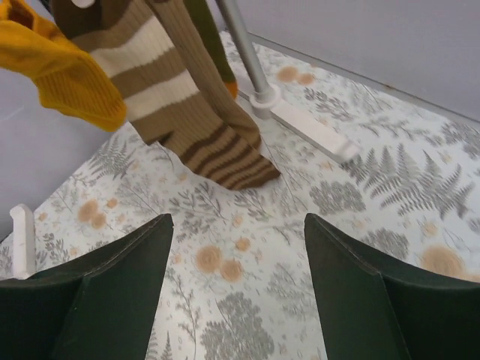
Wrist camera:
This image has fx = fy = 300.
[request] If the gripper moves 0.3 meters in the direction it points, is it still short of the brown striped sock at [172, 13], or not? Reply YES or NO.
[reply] NO
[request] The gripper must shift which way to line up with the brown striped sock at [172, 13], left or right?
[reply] left
